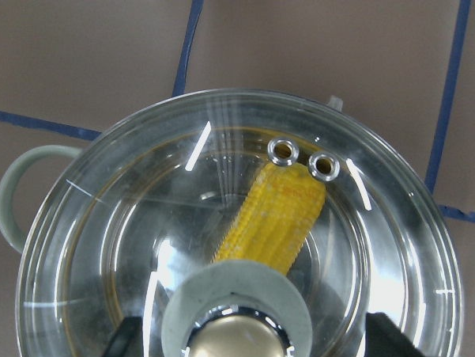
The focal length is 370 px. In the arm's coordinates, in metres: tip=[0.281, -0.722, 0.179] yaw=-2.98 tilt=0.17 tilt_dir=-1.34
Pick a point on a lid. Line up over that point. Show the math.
Lid: at (133, 221)
Going straight down, the gripper lands at: (251, 322)
Error right in the image ≈ -0.081 m
Error up in the image ≈ 0.043 m
Image right, in the arm's axes = (cos(yaw), sin(yaw)) = (cos(-2.98), sin(-2.98)) = (-0.987, -0.161)
Image up, in the arm's axes = (-sin(yaw), cos(yaw)) = (0.161, -0.987)
Move = error right × image right + error up × image up = -0.081 × (-0.987, -0.161) + 0.043 × (0.161, -0.987) = (0.087, -0.029) m
Target = tip + move = (0.281, -0.722) + (0.087, -0.029) = (0.368, -0.751) m
Distance to move = √(0.087² + (-0.029)²) = 0.092 m
Lined up before moving (within 0.02 m)? 0.092 ≥ 0.02, so no
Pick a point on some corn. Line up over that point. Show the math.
Corn: at (281, 207)
Going straight down, the gripper lands at: (251, 322)
Error right in the image ≈ 0.024 m
Error up in the image ≈ 0.050 m
Image right, in the arm's axes = (cos(yaw), sin(yaw)) = (cos(-2.98), sin(-2.98)) = (-0.987, -0.161)
Image up, in the arm's axes = (-sin(yaw), cos(yaw)) = (0.161, -0.987)
Move = error right × image right + error up × image up = 0.024 × (-0.987, -0.161) + 0.050 × (0.161, -0.987) = (-0.016, -0.053) m
Target = tip + move = (0.281, -0.722) + (-0.016, -0.053) = (0.265, -0.775) m
Distance to move = √((-0.016)² + (-0.053)²) = 0.055 m
Lined up before moving (within 0.02 m)? 0.055 ≥ 0.02, so no
